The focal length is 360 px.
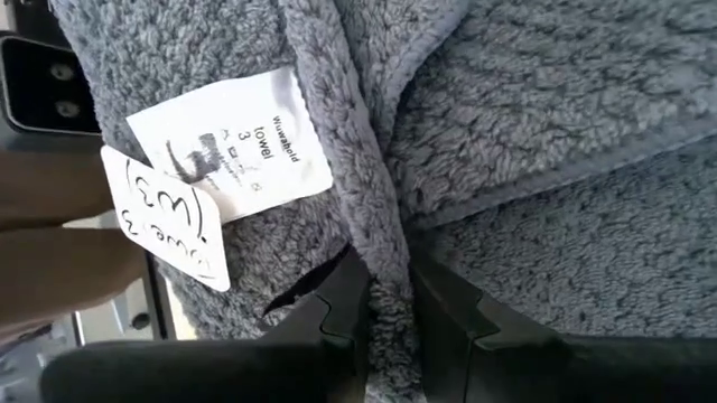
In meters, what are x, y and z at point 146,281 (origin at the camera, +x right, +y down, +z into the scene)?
(-0.117, 0.043, 0.200)

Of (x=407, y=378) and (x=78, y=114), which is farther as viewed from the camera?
(x=78, y=114)

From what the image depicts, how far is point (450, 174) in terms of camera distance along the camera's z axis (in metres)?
0.101

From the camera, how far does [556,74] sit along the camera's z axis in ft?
0.322

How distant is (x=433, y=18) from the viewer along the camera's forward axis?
0.298ft

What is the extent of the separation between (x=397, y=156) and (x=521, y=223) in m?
0.042

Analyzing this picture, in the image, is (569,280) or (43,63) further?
(43,63)

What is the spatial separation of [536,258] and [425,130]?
0.050 metres

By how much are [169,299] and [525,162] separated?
0.181 m

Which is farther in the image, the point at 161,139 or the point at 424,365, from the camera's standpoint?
the point at 161,139

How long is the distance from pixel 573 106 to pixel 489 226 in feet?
0.130

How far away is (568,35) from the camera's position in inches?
3.85

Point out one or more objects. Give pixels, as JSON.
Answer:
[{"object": "white tags", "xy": [230, 151]}]

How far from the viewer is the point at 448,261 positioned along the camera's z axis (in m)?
0.114

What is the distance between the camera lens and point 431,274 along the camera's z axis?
0.085 m

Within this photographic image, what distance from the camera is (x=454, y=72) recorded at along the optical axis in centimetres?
10.3

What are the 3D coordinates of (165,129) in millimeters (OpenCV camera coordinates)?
(-63, -24, 118)

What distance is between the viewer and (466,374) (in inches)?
2.45
